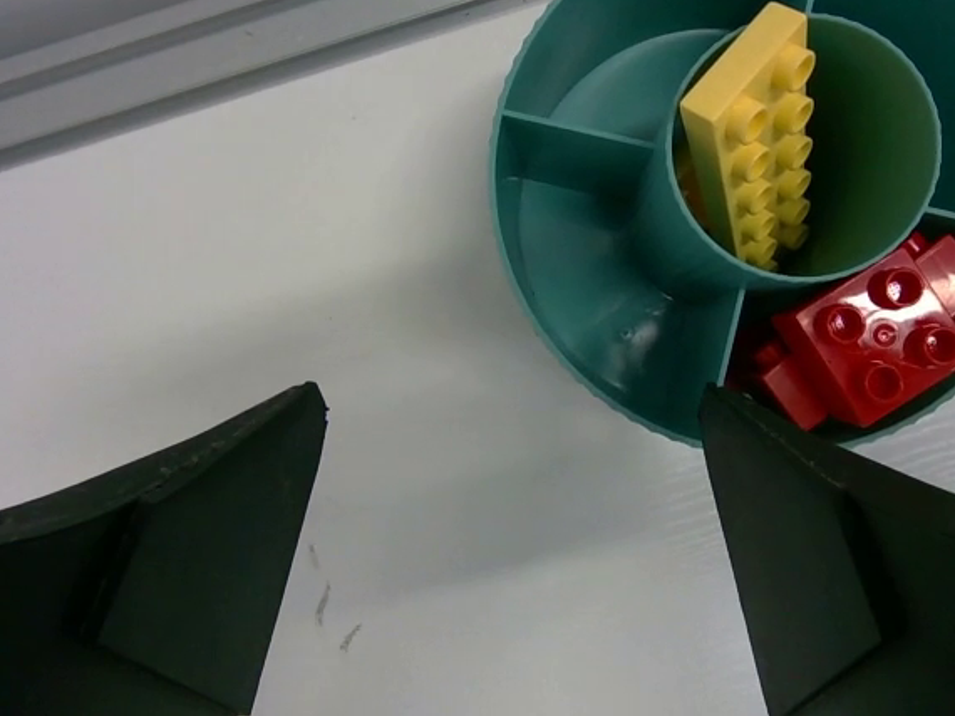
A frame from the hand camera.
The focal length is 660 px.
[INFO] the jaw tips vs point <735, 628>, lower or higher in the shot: Higher.
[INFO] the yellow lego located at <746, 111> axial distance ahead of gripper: 4 cm.
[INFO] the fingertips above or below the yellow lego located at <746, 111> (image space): Below.
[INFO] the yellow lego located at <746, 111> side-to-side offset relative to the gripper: Right 5 cm.
